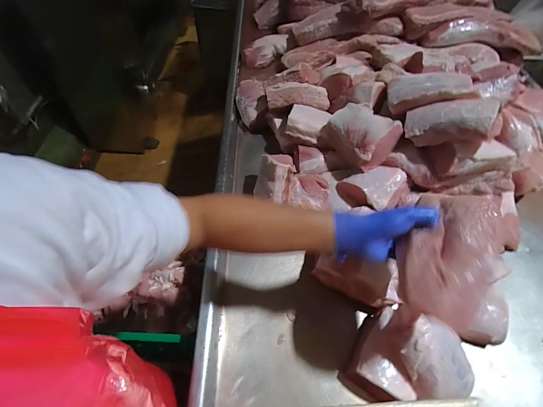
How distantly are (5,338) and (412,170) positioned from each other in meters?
0.66

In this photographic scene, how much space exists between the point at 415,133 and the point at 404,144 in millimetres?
36

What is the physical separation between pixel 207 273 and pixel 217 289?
4.1 centimetres

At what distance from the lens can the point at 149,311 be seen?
2.399 feet

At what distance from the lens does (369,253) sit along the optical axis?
0.40m

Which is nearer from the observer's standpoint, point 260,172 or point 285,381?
point 285,381

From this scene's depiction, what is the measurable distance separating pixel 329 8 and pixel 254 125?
1.645ft

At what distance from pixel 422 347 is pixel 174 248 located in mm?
413

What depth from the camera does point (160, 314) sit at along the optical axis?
0.71 metres

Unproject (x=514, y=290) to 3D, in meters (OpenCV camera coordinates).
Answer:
(0.533, 0.192, 0.606)

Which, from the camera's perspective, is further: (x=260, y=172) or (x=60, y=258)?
(x=260, y=172)

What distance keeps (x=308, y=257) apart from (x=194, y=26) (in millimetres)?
2480

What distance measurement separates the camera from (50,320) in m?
0.18

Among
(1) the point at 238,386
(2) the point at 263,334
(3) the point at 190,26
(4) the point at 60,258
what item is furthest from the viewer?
(3) the point at 190,26

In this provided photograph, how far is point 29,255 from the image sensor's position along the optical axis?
179 mm

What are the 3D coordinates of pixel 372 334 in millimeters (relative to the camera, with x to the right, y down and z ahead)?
(184, 239, 504)

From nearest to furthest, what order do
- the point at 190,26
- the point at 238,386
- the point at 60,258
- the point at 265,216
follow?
1. the point at 60,258
2. the point at 265,216
3. the point at 238,386
4. the point at 190,26

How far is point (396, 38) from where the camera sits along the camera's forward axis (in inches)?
37.48

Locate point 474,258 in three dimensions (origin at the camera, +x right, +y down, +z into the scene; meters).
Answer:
(0.255, 0.069, 0.347)

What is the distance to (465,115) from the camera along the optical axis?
1.744ft

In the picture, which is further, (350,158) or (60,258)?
(350,158)

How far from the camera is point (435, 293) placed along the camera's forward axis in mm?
346

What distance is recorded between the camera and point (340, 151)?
2.304 ft
